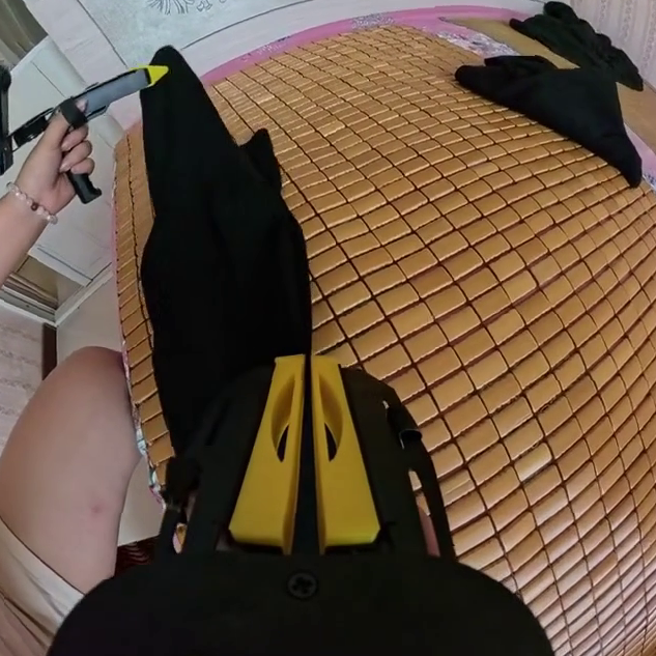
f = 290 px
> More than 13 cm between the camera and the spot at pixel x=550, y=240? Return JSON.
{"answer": true}
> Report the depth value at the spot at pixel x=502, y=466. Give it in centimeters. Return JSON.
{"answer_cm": 20.5}
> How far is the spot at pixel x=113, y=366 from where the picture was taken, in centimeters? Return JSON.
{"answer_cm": 30.1}
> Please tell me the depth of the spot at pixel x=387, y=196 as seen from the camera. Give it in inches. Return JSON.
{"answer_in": 12.4}
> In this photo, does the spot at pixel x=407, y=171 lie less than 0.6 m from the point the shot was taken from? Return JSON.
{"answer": true}
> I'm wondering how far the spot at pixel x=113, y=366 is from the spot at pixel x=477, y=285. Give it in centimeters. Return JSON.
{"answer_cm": 42.5}
